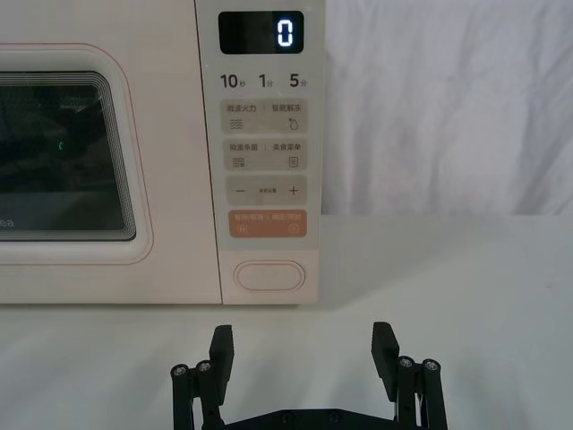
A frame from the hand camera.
Estimate depth: point x=563, y=266.
Answer: about 0.378 m
between point x=476, y=218 and point x=76, y=116 which is further from camera
Answer: point x=476, y=218
depth of the large cream button at x=269, y=275
Answer: about 0.285 m
Could you estimate how far point x=266, y=371 is from the camera?
Answer: about 0.250 m
Compute the depth of point x=122, y=338 in camera coordinates.
Answer: about 0.279 m
